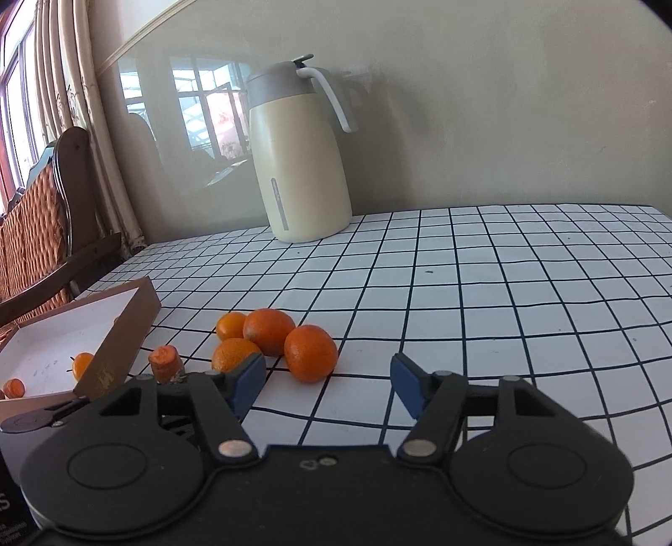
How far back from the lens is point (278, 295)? Point (278, 295) sits about 34.1 cm away.
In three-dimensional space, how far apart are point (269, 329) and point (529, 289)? 22.8 cm
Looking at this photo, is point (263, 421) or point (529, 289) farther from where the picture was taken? Point (529, 289), by depth.
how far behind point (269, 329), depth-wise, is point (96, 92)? Close to 30.8 cm.
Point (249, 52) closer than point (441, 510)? No
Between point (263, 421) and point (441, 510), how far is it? About 17.0 cm apart.
